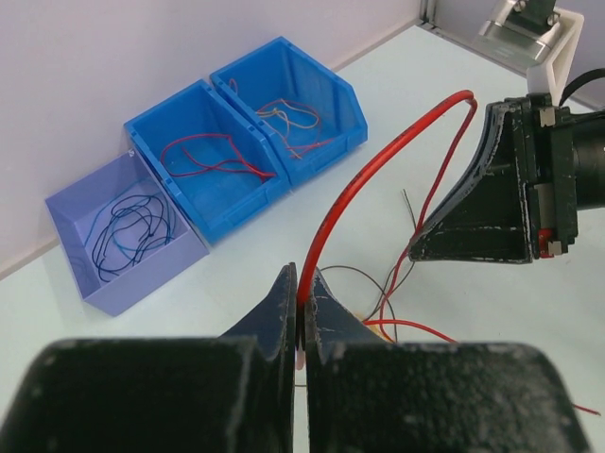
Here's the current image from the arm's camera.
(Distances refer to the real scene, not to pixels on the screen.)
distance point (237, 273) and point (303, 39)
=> About 18.4 inches
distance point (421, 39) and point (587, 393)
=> About 27.6 inches
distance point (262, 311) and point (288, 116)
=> About 25.6 inches
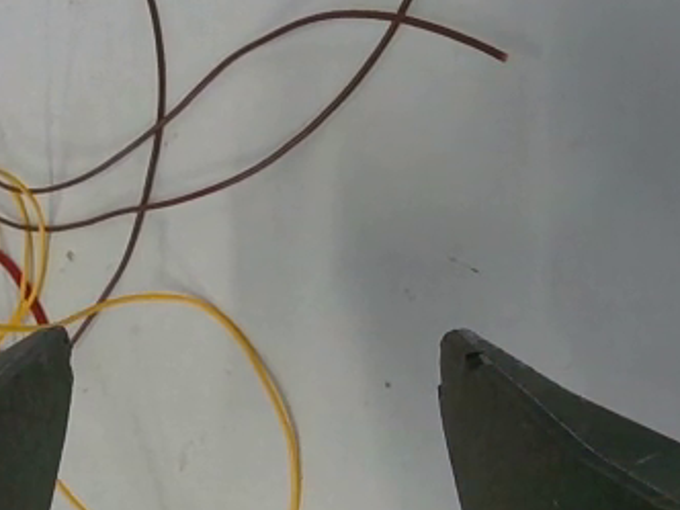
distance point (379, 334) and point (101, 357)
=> About 4.2 inches
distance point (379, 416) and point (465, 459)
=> About 3.2 inches
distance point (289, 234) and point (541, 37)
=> About 3.3 inches
